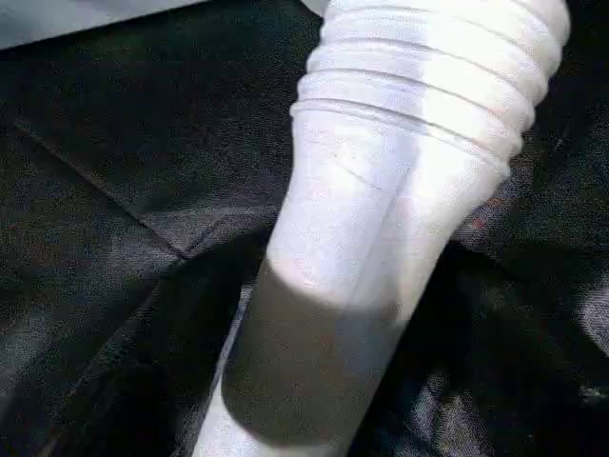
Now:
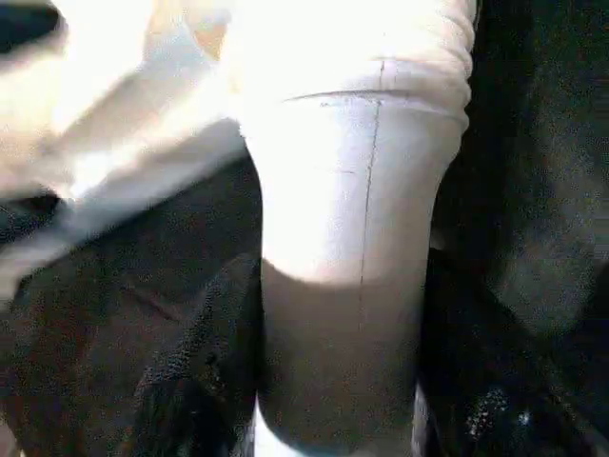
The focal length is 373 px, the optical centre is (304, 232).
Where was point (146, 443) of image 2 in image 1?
on the gripper
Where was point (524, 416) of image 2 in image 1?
on the gripper
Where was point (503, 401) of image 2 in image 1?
on the gripper
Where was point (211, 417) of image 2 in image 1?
on the gripper
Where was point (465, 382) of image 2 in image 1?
on the gripper
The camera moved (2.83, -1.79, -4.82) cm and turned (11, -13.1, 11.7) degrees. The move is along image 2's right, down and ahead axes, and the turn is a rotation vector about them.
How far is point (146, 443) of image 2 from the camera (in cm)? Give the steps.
Same point in image 1: it moves with the camera, so can't triangulate
Depth ≈ 5.4 cm
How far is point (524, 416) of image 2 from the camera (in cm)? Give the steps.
Same point in image 1: it moves with the camera, so can't triangulate
Depth ≈ 5.6 cm
